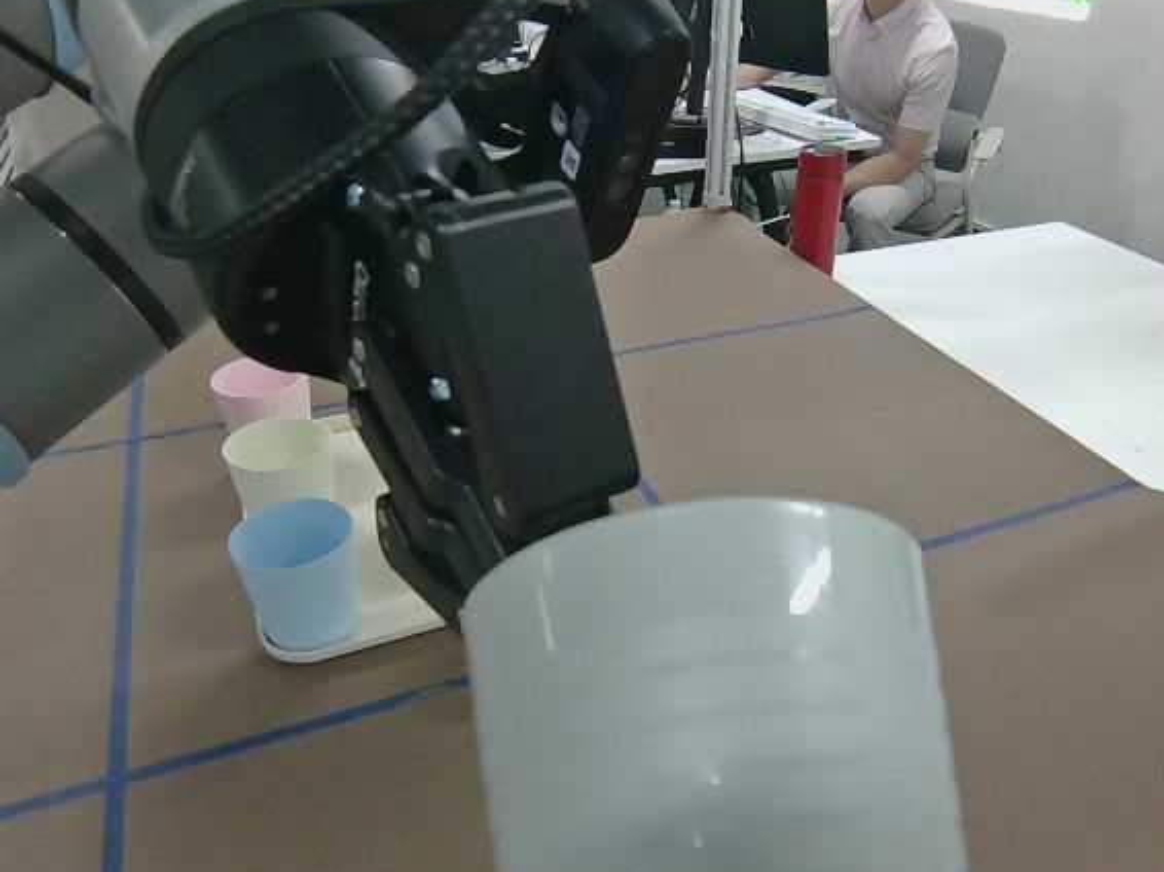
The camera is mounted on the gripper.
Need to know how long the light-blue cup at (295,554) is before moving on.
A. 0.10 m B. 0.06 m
A
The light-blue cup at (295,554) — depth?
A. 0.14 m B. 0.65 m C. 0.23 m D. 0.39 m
B
